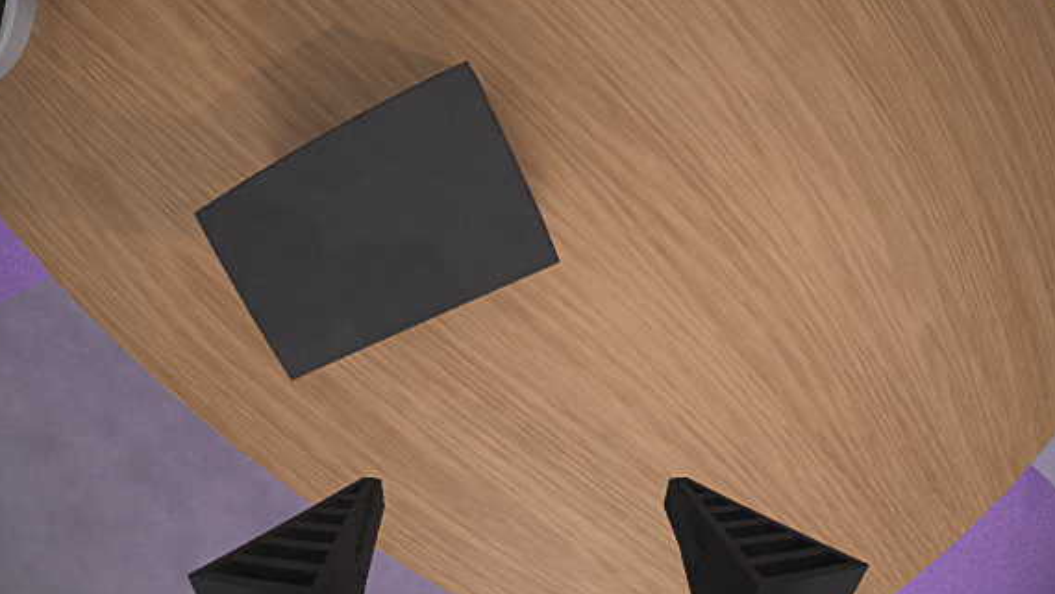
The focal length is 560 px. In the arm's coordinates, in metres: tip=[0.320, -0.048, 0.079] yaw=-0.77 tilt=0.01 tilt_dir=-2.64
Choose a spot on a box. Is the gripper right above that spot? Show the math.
Box: at (380, 224)
Going straight down, the gripper lands at: (511, 297)
Gap right in the picture ≈ -0.047 m
Gap up in the picture ≈ 0.054 m
Picture right, in the arm's axes = (cos(yaw), sin(yaw)) = (cos(-0.77), sin(-0.77)) = (0.718, -0.696)
Picture up, in the arm's axes = (-sin(yaw), cos(yaw)) = (0.696, 0.718)
Move = gap right × picture right + gap up × picture up = -0.047 × (0.718, -0.696) + 0.054 × (0.696, 0.718) = (0.004, 0.071) m
Target = tip + move = (0.320, -0.048) + (0.004, 0.071) = (0.324, 0.023) m
Distance to move = √(0.004² + 0.071²) = 0.071 m
Lined up (within 0.02 m)? 0.071 ≥ 0.02, so no
